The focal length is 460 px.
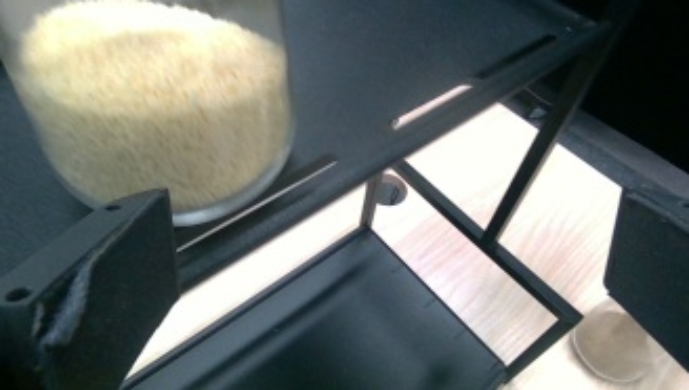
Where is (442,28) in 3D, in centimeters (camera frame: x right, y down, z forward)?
(4.8, -8.2, 22.0)

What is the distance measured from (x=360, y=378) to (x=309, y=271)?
0.11 meters

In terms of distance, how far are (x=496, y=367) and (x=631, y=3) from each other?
313mm

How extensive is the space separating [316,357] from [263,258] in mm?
116

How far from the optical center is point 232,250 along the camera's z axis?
0.14 meters

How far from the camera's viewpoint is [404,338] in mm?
414

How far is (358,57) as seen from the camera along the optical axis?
20.2 centimetres

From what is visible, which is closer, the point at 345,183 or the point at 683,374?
the point at 345,183

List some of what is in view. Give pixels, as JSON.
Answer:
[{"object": "jar", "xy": [148, 80]}]

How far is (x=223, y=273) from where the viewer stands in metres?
0.45

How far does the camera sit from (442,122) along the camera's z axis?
16.6 centimetres

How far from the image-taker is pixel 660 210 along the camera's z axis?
7.9cm

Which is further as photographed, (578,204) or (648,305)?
(578,204)

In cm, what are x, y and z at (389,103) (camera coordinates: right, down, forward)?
(1.8, -3.7, 18.2)

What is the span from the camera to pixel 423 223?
51.0 centimetres

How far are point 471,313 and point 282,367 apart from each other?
18.5 centimetres

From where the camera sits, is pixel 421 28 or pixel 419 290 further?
pixel 419 290

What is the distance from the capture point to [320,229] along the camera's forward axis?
49.5 cm
